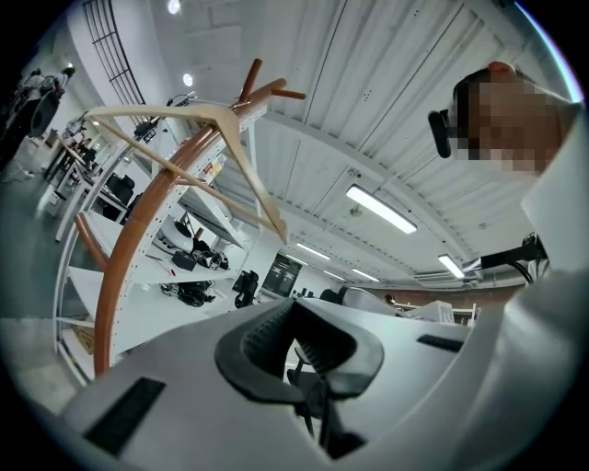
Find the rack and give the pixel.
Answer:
[121, 267]

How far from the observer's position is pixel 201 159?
0.425 metres

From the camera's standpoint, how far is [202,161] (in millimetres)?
439

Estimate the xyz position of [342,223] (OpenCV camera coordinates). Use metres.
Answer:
(1.122, -0.252, 3.101)

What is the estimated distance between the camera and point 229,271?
5.958ft

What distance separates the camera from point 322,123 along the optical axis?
1.352 meters

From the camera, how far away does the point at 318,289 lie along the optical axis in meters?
4.462

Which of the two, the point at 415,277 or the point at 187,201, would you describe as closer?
the point at 187,201

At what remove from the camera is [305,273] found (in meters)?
4.527

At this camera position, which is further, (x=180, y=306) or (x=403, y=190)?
(x=403, y=190)

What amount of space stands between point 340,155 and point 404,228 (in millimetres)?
1403

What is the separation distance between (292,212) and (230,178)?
217.2 centimetres

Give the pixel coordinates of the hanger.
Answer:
[165,113]

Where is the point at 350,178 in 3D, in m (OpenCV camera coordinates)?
(0.840, -0.827, 1.924)

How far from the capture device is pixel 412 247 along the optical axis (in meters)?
2.690

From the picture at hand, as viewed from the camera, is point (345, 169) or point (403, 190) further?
point (345, 169)

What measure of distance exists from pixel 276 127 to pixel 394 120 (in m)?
1.284

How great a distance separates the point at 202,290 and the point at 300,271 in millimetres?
3507

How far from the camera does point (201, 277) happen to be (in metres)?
0.842
